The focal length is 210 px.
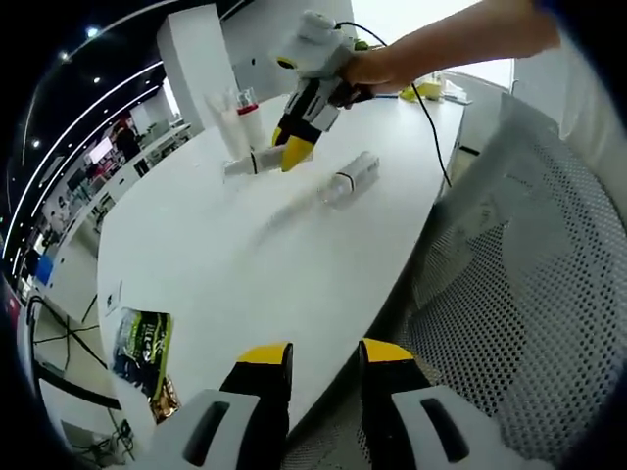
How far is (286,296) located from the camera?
0.647 ft

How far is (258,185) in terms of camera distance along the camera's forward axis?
13.22 inches

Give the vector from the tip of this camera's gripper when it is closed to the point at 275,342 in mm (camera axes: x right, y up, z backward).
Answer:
(-40, -34, -45)

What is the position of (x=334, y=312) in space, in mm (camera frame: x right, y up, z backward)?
(10, -58, -179)

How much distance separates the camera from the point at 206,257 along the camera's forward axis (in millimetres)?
249

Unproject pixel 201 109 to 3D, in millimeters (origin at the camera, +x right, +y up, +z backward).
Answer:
(-1547, 1766, -1845)

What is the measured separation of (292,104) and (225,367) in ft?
1.019

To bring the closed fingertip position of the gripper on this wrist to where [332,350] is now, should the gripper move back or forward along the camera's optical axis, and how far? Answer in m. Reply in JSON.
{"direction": "forward", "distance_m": 0.034}

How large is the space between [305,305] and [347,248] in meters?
0.076

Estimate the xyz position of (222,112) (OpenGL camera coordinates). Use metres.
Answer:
(-0.173, 0.234, -0.269)

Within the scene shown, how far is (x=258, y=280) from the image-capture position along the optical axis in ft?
0.701

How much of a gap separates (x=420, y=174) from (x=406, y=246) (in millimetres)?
154

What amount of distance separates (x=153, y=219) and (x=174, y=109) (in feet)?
18.816

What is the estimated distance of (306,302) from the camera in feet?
0.625

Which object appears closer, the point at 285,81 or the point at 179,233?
the point at 179,233

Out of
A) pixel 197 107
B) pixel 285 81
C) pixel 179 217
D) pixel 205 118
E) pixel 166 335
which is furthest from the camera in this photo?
pixel 285 81

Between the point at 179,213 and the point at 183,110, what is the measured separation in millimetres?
2912

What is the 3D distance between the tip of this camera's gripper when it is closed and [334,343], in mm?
50

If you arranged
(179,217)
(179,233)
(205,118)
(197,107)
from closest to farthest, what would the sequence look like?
(179,233)
(179,217)
(197,107)
(205,118)

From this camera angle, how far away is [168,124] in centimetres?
239.3

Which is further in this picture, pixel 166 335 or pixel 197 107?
pixel 197 107

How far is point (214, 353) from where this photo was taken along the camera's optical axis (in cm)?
16.6

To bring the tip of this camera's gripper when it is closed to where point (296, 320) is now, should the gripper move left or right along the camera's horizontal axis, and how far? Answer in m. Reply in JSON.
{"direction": "left", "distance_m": 0.022}

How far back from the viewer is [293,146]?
0.211 m

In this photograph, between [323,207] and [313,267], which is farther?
[323,207]

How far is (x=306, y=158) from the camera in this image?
0.238 m

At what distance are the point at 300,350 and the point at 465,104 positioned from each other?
1.164 m
